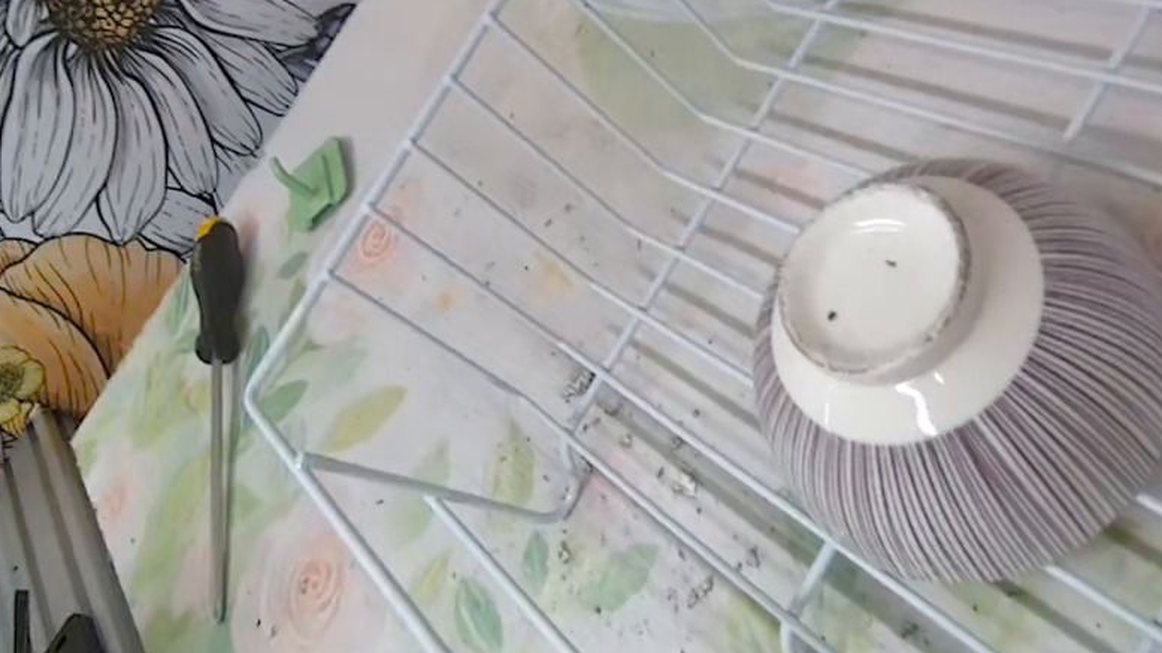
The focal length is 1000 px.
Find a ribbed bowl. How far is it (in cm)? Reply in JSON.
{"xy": [968, 501], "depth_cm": 23.7}
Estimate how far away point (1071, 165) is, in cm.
31.7
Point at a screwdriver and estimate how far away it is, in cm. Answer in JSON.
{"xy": [221, 265], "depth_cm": 61.1}
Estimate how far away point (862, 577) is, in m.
0.30
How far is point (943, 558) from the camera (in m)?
0.25
